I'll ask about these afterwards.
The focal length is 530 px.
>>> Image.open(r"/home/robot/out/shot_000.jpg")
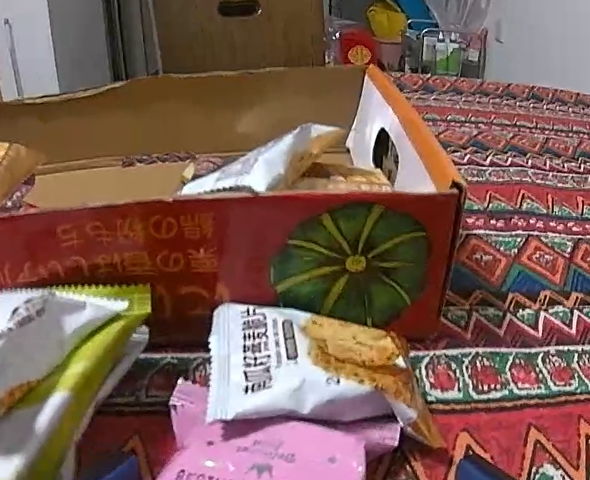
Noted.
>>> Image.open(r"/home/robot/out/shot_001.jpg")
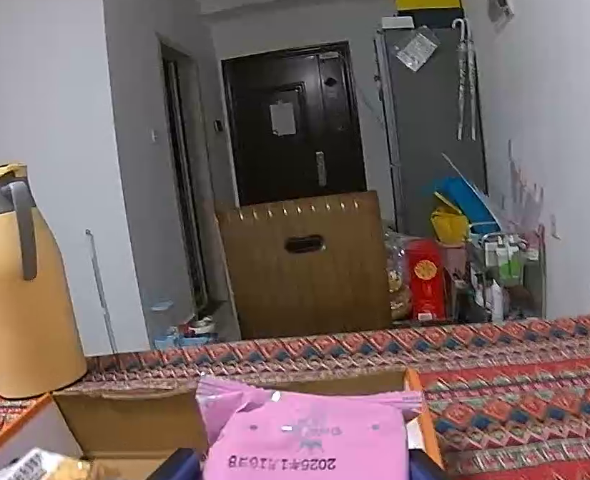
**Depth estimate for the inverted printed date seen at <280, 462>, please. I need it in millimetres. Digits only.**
117

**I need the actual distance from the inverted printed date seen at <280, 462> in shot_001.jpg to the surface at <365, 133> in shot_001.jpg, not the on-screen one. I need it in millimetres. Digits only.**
4832

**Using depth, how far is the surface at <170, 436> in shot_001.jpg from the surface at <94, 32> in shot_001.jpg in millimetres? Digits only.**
2832

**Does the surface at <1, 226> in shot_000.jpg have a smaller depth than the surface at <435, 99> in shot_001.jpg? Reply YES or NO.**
YES

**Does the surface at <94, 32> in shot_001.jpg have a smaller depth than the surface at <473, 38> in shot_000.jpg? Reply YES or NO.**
NO

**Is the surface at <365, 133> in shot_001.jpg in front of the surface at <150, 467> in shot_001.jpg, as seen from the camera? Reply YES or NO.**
NO

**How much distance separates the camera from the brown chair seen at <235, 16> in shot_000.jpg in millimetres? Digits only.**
1141

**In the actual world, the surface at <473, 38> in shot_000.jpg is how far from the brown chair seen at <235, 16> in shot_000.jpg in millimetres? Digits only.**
1136

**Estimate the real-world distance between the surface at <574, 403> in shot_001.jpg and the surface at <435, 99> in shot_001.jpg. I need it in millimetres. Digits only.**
2758

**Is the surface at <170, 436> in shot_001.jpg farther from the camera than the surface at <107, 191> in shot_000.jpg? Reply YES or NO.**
YES

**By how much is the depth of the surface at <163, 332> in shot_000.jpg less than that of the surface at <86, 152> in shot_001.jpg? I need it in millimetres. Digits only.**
2596

